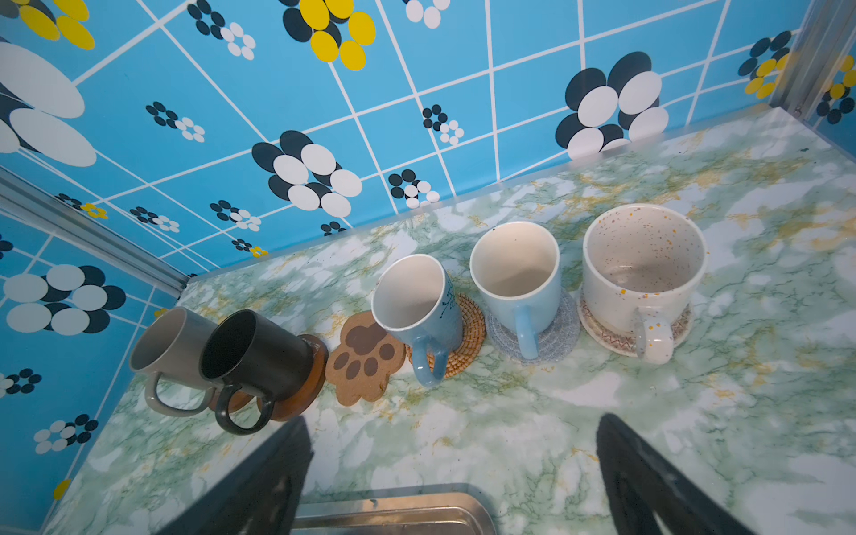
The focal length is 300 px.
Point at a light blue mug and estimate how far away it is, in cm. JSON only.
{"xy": [414, 303], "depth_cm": 34.9}
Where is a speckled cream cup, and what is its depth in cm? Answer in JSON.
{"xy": [643, 244], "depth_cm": 29.8}
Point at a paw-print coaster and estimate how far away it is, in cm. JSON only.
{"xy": [367, 357], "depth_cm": 39.7}
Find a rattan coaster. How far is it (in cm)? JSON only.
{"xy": [462, 357], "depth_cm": 35.3}
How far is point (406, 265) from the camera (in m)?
0.327
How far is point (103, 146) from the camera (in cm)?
47.8
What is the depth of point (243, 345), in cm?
39.8
